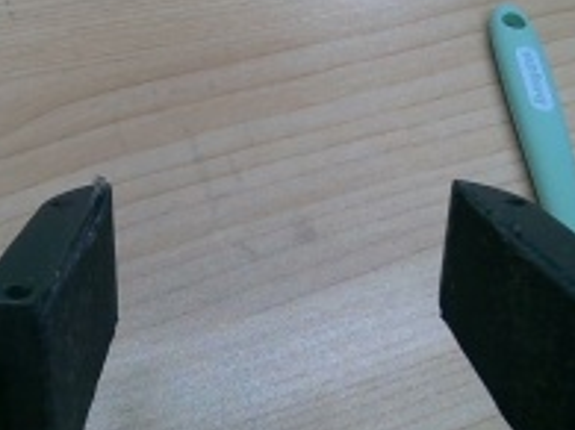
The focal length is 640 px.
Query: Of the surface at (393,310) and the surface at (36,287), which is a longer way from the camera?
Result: The surface at (393,310), it's more distant.
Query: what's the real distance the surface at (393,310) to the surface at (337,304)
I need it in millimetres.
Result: Estimated: 14 millimeters.
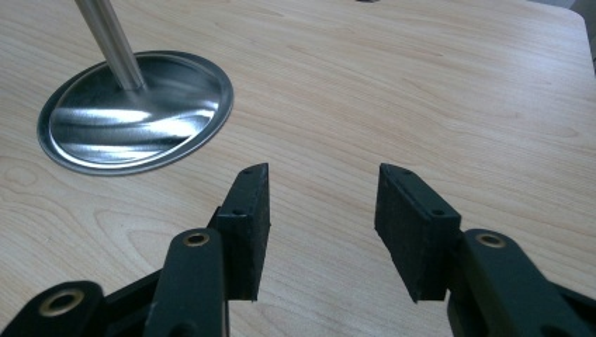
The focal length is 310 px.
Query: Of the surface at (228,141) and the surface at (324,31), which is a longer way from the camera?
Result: The surface at (324,31), it's more distant.
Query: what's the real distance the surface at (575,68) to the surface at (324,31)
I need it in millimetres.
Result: Estimated: 248 millimeters.
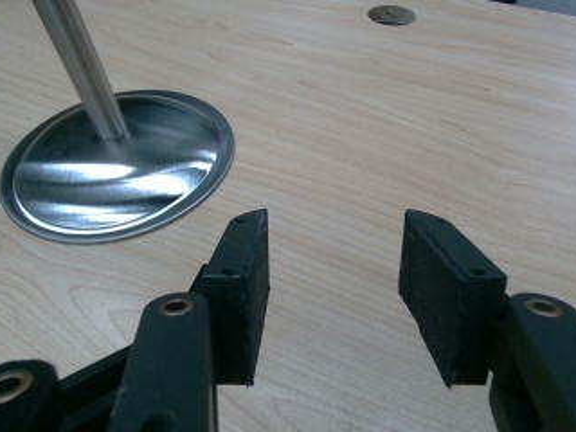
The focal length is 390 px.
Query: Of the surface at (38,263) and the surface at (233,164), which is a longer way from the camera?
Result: The surface at (233,164), it's more distant.
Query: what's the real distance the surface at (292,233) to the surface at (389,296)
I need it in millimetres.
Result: Estimated: 63 millimeters.
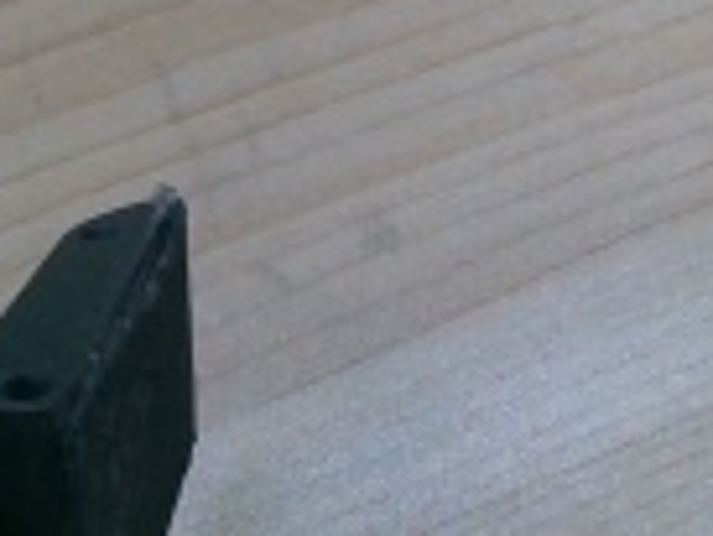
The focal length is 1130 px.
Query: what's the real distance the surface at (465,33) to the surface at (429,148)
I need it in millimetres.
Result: Estimated: 22 millimeters.
